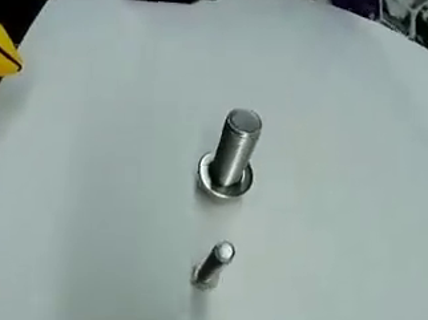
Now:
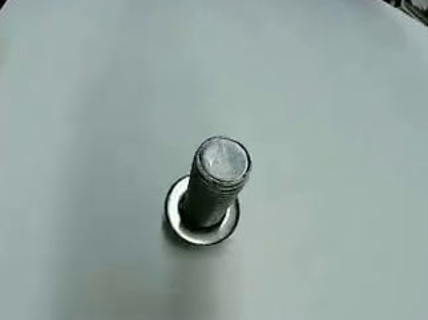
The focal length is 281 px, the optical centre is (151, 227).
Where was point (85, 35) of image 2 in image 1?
[111, 55]
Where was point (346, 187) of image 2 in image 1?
[331, 159]
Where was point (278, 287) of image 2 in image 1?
[290, 232]
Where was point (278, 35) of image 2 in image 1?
[266, 50]
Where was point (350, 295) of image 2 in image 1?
[348, 238]
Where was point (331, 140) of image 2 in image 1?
[315, 126]
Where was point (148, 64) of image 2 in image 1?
[167, 77]
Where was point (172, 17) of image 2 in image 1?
[180, 40]
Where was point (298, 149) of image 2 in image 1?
[290, 133]
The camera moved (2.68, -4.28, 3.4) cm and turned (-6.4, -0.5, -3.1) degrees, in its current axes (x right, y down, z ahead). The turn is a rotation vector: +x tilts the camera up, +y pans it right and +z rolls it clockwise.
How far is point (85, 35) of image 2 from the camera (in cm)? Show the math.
Match in image 1: (111, 55)
Lens distortion: too large to triangulate
Estimated depth ~ 19.1 cm
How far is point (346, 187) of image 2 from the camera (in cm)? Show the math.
Match in image 1: (331, 159)
Lens distortion: too large to triangulate
Estimated depth ~ 14.8 cm
